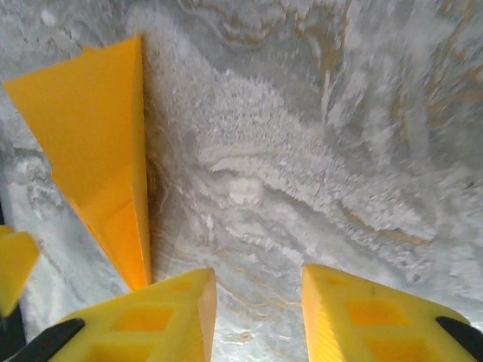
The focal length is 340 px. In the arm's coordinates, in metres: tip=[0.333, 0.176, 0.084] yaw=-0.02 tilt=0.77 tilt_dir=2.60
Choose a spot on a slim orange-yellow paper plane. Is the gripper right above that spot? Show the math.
Slim orange-yellow paper plane: at (80, 104)
Where the gripper would land: (360, 224)
Gap right in the image ≈ -0.171 m
Gap up in the image ≈ 0.059 m
Image right, in the arm's axes = (cos(yaw), sin(yaw)) = (cos(-0.02), sin(-0.02)) = (1.000, -0.020)
Image up, in the arm's axes = (-sin(yaw), cos(yaw)) = (0.020, 1.000)
Move = gap right × image right + gap up × image up = -0.171 × (1.000, -0.020) + 0.059 × (0.020, 1.000) = (-0.170, 0.062) m
Goal = tip + move = (0.333, 0.176) + (-0.170, 0.062) = (0.163, 0.238) m
Distance to move = √((-0.170)² + 0.062²) = 0.181 m
Lined up (within 0.02 m)? 0.181 ≥ 0.02, so no
